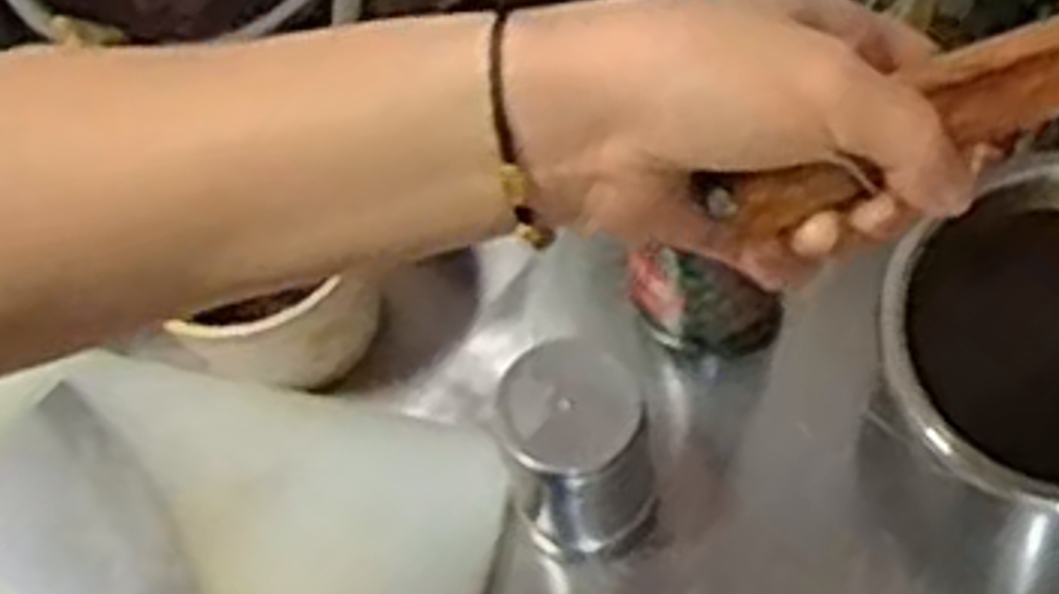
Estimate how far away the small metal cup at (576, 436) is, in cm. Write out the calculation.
Endpoints: (576, 337), (576, 560)
Real span ≈ 9.8 cm
Apparent span = 560 - 337 = 223 px
Focal length ≈ 1700 px
Depth = focal length · real span / apparent span = 1700 · 9.8 / 223 = 74.7 cm
